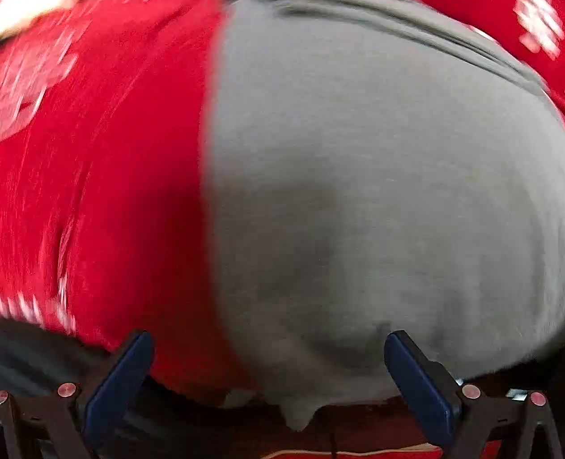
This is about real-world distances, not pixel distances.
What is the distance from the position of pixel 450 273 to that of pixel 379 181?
0.057 meters

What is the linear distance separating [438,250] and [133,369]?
141 mm

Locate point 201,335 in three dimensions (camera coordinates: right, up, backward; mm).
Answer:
(-35, -47, -111)

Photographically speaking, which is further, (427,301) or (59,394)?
(427,301)

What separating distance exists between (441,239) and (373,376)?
0.240 feet

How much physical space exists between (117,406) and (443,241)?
15.2 centimetres

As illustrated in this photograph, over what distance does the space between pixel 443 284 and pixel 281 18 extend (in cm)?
18.5

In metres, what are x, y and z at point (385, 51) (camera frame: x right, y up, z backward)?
(0.067, 0.114, -0.140)

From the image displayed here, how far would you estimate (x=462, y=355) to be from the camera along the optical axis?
11.2cm

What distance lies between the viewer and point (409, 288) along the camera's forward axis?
0.115 metres

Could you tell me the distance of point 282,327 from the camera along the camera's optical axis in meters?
0.113

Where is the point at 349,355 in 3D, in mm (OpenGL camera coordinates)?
(31, -56, -112)

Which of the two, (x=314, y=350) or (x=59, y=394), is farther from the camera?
(x=314, y=350)

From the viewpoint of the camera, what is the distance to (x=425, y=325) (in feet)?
0.371

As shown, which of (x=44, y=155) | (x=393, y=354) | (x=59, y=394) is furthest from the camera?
(x=44, y=155)

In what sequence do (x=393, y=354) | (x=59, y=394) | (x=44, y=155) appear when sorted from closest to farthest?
1. (x=59, y=394)
2. (x=393, y=354)
3. (x=44, y=155)

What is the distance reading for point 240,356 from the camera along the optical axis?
111 millimetres

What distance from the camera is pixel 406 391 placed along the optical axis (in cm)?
8.3

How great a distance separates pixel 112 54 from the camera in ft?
0.512

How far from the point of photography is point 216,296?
0.375ft

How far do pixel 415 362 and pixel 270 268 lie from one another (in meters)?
0.070

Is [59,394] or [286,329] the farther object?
[286,329]

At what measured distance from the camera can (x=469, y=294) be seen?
4.49 inches
